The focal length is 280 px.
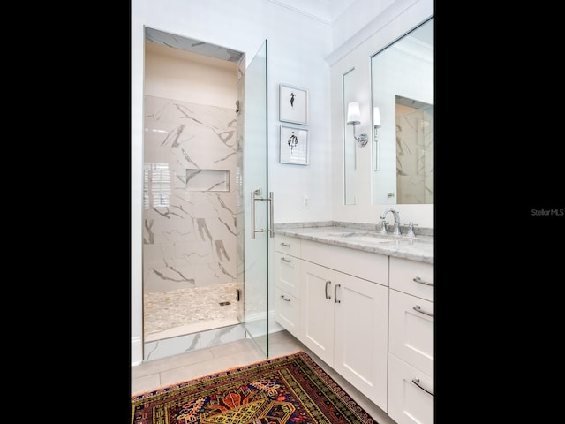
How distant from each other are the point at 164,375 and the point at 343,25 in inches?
113

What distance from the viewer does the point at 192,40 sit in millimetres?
1930

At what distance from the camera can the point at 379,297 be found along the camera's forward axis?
1.18m

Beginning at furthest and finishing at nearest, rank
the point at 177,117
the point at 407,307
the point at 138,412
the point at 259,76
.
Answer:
the point at 177,117
the point at 259,76
the point at 138,412
the point at 407,307

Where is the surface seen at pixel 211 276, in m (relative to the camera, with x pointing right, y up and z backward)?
(-0.83, -0.76, -3.23)

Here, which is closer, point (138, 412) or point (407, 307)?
point (407, 307)

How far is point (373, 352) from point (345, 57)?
2.15m

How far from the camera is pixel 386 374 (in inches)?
45.0

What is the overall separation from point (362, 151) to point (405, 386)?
5.06 ft

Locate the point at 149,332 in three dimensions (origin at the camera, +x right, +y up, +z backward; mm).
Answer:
(-937, -849, -1944)

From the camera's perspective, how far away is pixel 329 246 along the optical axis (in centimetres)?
150

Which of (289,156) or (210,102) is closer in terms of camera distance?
(289,156)

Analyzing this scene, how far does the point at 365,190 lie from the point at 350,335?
3.58ft

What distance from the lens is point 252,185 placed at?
6.08ft

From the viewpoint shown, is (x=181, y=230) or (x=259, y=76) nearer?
(x=259, y=76)

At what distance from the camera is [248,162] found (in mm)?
1934

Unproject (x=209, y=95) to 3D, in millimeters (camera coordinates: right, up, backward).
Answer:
(-853, 1360, -3230)

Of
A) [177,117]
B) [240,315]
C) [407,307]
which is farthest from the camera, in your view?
[177,117]

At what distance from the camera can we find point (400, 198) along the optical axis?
5.97 ft

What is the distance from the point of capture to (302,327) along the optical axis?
1.77 m

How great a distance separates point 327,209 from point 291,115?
85 centimetres

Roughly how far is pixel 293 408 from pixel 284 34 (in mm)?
2562

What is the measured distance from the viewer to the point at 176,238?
310 centimetres
